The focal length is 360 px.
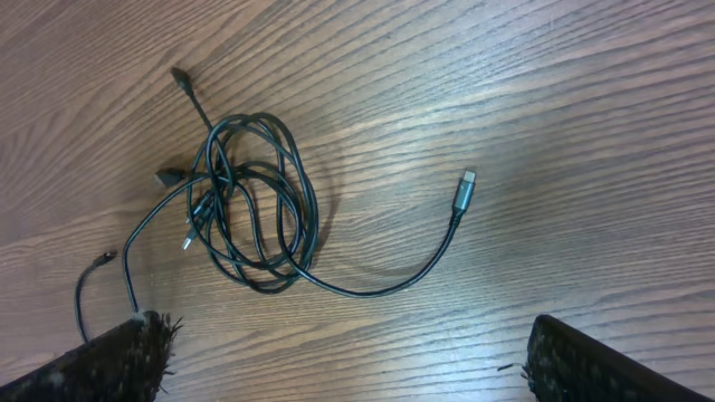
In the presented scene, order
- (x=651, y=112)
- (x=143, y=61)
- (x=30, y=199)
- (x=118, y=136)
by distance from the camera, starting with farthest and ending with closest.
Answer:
1. (x=30, y=199)
2. (x=118, y=136)
3. (x=143, y=61)
4. (x=651, y=112)

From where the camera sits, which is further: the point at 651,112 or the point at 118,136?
the point at 118,136

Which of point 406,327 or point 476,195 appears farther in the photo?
point 406,327

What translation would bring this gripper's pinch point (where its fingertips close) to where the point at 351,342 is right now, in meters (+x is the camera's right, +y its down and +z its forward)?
(-0.002, 0.097, 0.238)

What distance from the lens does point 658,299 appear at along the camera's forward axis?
9.50 inches

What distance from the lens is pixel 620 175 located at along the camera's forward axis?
23.4 cm

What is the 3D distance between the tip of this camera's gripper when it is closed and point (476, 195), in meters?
0.198

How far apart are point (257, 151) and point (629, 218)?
0.286 metres

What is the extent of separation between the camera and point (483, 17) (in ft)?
0.790

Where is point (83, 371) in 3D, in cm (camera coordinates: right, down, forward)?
(-4.8, 3.0, 6.3)

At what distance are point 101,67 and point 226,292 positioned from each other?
10.28 inches

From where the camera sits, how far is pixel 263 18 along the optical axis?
294 millimetres

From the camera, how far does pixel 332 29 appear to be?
10.89 inches

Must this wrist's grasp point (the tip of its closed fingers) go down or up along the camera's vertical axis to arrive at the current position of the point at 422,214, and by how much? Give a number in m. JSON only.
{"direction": "up", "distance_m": 0.023}

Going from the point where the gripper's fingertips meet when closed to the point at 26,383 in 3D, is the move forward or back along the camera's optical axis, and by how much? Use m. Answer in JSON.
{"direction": "back", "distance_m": 0.038}

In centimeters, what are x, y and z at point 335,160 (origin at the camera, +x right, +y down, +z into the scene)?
(-1.5, -3.2, 29.9)

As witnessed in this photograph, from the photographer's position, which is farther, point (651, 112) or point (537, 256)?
point (537, 256)

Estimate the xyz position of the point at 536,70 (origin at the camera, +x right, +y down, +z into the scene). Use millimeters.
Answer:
(120, -85, 237)

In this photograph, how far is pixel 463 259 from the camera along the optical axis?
0.920ft

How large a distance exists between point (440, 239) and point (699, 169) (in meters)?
0.165

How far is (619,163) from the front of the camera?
0.232 meters

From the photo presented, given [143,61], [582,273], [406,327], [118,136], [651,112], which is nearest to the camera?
[651,112]

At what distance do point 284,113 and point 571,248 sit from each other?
0.243m

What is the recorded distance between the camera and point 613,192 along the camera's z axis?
23.7cm

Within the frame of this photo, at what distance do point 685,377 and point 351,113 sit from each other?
300mm

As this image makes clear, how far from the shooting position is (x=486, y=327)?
0.286m

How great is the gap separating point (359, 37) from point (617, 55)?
0.555ft
